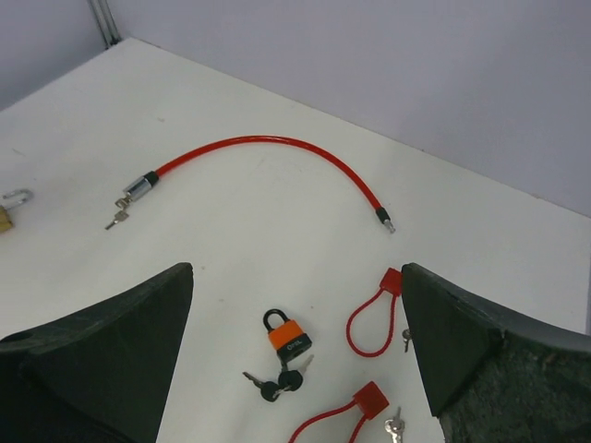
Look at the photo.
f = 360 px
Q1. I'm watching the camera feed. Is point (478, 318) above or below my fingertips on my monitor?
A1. below

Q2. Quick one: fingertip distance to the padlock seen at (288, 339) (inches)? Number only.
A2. 13.5

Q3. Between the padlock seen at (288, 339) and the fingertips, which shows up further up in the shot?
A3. the fingertips

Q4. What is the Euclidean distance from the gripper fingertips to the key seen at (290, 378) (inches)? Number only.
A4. 13.7

